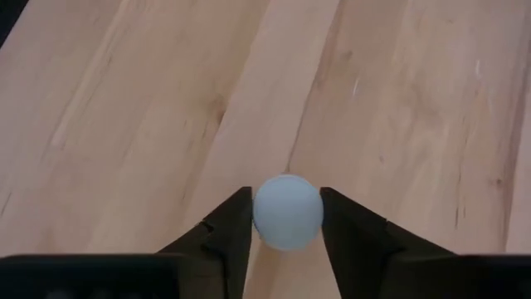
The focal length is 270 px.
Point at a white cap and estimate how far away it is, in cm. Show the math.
Pixel: (286, 212)
Edge pixels: (288, 174), (288, 250)
Size in the image = 250 - 174 = 76 px
Actual size ≈ 2.5 cm
Depth = focal length × actual size / size in the image = 270 × 2.5 / 76 = 8.9 cm
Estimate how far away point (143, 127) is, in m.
0.156
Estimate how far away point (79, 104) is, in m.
0.157
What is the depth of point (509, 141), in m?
0.163
